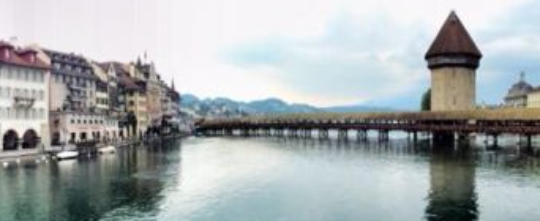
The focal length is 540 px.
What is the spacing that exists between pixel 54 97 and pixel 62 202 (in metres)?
55.3

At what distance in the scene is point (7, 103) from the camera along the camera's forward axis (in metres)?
61.1

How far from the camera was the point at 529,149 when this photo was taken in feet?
211

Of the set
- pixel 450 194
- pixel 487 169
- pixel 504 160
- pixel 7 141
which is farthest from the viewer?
pixel 7 141

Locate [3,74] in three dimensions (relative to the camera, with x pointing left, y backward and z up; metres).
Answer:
(28.17, -61.52, 3.84)

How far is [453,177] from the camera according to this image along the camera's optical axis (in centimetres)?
3757

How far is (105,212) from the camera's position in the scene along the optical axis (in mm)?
27583

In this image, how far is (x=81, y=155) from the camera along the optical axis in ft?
205

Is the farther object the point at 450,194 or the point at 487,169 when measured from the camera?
the point at 487,169

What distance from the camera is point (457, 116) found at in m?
76.3

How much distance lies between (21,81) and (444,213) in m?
53.8

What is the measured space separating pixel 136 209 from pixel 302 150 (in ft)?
153

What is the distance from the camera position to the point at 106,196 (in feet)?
107

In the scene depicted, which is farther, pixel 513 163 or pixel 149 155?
pixel 149 155

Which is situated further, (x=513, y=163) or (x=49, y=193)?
(x=513, y=163)

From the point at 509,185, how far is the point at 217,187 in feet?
62.7

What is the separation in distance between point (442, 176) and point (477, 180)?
143 inches

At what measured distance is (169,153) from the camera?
69354mm

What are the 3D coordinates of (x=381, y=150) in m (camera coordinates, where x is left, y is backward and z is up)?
(-15.05, -70.79, -5.43)

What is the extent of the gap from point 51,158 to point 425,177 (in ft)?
128

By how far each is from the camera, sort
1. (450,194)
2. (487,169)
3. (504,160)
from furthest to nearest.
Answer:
(504,160), (487,169), (450,194)

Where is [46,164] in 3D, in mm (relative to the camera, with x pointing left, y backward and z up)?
(20066, -51855, -4942)

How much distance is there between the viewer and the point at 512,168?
42.8 meters
